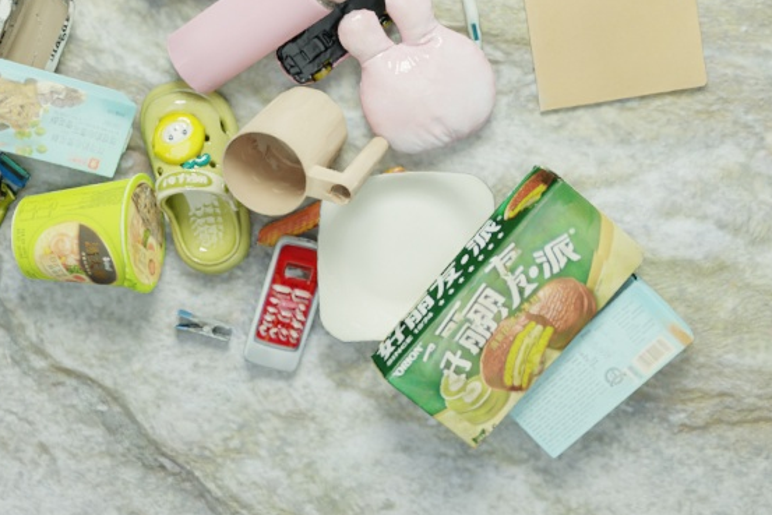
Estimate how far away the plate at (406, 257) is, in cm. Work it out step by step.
Opposite edges: (468, 174), (332, 336)
True size across the line of sight: about 19.6 cm
Apparent size = sqrt((468 - 332)^2 + (336 - 174)^2) = 212 px
Focal length: about 1280 px
Distance from the camera = focal length * true size / apparent size = 1280 * 19.6 / 212 = 118.3 cm
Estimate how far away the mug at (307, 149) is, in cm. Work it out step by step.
Opposite edges: (334, 101), (249, 210)
True size across the line of sight: about 12.4 cm
Apparent size = sqrt((334 - 249)^2 + (210 - 101)^2) = 138 px
Distance from the camera = focal length * true size / apparent size = 1280 * 12.4 / 138 = 115.0 cm
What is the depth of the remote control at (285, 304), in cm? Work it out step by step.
Opposite edges: (308, 240), (268, 368)
True size across the line of sight: about 12.8 cm
Apparent size = sqrt((308 - 268)^2 + (368 - 240)^2) = 134 px
Distance from the camera = focal length * true size / apparent size = 1280 * 12.8 / 134 = 122.3 cm
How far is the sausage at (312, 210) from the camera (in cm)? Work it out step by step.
Opposite edges: (255, 239), (405, 171)
True size across the line of sight: about 15.5 cm
Apparent size = sqrt((405 - 255)^2 + (239 - 171)^2) = 165 px
Distance from the camera = focal length * true size / apparent size = 1280 * 15.5 / 165 = 120.2 cm
